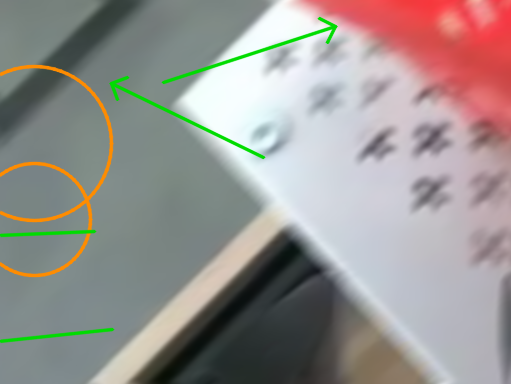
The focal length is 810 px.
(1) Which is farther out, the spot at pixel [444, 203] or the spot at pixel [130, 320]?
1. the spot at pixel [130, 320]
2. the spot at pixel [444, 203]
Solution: 1.
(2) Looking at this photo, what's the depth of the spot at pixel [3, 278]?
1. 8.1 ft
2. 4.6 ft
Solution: 2.
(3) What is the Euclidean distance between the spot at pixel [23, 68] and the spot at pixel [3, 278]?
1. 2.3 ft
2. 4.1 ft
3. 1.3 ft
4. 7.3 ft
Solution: 3.
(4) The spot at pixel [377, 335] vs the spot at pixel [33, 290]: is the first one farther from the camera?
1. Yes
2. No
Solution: 2.
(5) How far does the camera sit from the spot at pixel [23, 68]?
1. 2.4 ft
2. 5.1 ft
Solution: 2.
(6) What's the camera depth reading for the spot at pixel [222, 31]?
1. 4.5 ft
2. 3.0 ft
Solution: 1.
